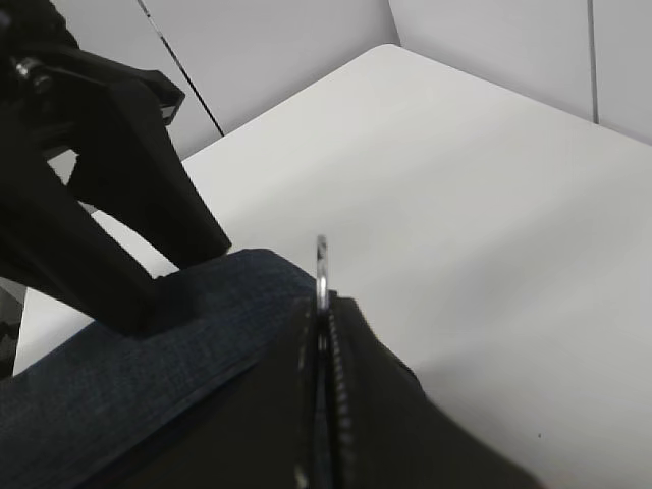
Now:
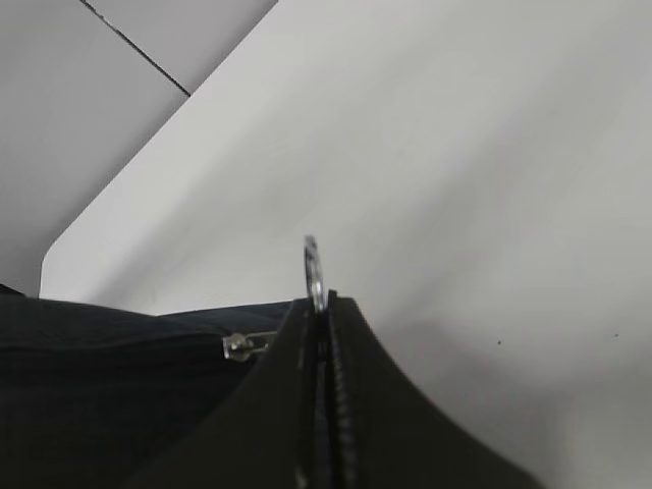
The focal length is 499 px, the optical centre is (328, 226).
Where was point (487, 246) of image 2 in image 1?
[537, 354]
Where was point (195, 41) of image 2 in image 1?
[254, 95]
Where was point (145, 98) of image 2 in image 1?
[194, 132]
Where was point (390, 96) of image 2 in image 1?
[447, 197]
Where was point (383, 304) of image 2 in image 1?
[432, 383]
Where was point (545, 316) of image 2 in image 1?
[590, 428]
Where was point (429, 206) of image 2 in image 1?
[481, 305]
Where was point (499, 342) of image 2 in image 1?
[545, 442]
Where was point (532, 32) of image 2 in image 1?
[585, 180]
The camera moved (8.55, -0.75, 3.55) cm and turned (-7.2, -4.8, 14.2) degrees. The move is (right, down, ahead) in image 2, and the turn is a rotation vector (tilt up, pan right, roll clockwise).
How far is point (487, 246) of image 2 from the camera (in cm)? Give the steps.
Match in image 1: (537, 354)
Lens distortion: small
Without the rotation = (537, 354) rotated by (7.2, 4.8, -14.2) degrees = (602, 232)
Parallax in x = 602 - 487 = 115 px
Pixels from centre = 602 - 328 = 274 px
Depth = (focal length × move right - pixels from centre × move ahead) / parallax = (499 × 8.55 - 274 × 3.55) / 115 = (4266.45 - 972.7) / 115 = 3293.75 / 115 = 28.6 cm
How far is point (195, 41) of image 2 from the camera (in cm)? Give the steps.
Match in image 1: (254, 95)
Lens distortion: small
Without the rotation = (254, 95) rotated by (7.2, 4.8, -14.2) degrees = (255, 46)
Parallax in x = 255 - 195 = 60 px
Pixels from centre = 255 - 328 = -73 px
Depth = (focal length × move right - pixels from centre × move ahead) / parallax = (499 × 8.55 - (-73) × 3.55) / 60 = (4266.45 - (-259.15)) / 60 = 4525.6 / 60 = 75.4 cm
